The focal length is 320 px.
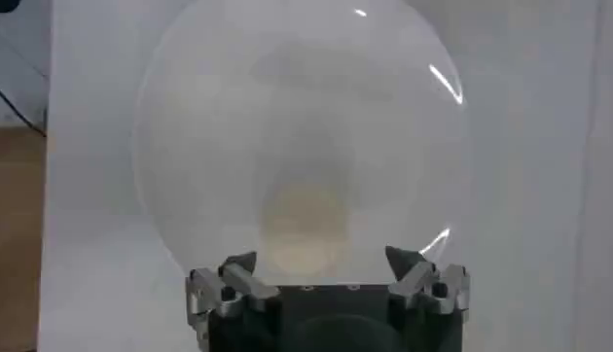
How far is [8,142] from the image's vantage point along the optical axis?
2.785ft

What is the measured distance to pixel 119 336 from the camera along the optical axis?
0.843 ft

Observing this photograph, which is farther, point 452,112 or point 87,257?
point 452,112

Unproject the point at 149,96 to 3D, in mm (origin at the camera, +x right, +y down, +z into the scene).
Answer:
(-119, -60, 240)

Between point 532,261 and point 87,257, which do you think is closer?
point 87,257

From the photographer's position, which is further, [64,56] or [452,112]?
[452,112]

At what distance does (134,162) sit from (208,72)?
0.093 m

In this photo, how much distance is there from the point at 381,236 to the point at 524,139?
21.4 centimetres

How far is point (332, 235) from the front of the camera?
0.303m

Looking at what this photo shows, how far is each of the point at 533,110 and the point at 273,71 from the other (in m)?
0.310

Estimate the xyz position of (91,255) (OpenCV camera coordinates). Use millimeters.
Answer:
(-171, 63, 251)

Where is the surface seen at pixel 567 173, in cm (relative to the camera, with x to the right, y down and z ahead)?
(32.4, -0.3, 38.7)

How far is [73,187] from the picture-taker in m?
0.246

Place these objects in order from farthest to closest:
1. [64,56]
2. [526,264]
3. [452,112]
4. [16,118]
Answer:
1. [16,118]
2. [526,264]
3. [452,112]
4. [64,56]

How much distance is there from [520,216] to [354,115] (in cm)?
24.0

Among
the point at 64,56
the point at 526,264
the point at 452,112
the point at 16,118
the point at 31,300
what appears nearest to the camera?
the point at 64,56

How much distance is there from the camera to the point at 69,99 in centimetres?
24.5

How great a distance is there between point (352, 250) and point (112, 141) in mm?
231

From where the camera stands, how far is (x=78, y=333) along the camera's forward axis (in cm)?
24.9

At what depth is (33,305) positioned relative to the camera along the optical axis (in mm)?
875

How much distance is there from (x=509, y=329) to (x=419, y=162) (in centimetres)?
23.7

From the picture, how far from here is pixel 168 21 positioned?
263mm

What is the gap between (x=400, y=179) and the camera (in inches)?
12.62
